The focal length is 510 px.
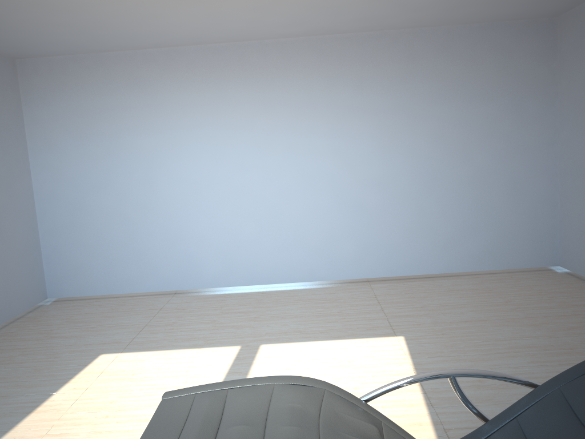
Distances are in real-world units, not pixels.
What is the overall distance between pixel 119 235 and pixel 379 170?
3256mm

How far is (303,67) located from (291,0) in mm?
1450

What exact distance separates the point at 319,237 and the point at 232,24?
2591 mm

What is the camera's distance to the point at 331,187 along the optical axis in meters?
6.07

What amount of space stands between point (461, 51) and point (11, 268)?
563cm

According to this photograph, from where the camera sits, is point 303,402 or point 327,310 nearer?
point 303,402

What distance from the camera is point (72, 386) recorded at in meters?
3.78

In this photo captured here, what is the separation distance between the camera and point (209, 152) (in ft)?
19.8

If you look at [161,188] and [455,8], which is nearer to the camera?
[455,8]

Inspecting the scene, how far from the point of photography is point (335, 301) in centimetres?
546

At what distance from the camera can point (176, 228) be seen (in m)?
6.17

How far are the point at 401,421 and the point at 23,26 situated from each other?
4608mm

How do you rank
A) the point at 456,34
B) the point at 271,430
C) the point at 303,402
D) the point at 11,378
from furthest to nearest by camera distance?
the point at 456,34 > the point at 11,378 > the point at 303,402 > the point at 271,430

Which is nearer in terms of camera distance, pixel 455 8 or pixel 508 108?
pixel 455 8

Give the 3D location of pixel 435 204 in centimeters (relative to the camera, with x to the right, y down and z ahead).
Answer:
(171, -17, 607)

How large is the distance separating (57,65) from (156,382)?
13.5 feet

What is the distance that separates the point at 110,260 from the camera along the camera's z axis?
624cm

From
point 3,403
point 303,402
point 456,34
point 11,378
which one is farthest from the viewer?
point 456,34

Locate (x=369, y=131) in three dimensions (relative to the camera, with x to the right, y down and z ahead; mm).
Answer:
(906, -1035, 5977)

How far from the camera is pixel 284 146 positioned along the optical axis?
19.7ft

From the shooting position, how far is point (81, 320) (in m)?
5.43

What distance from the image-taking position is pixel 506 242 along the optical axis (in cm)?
611

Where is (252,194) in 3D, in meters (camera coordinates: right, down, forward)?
(-0.48, -0.30, 6.10)
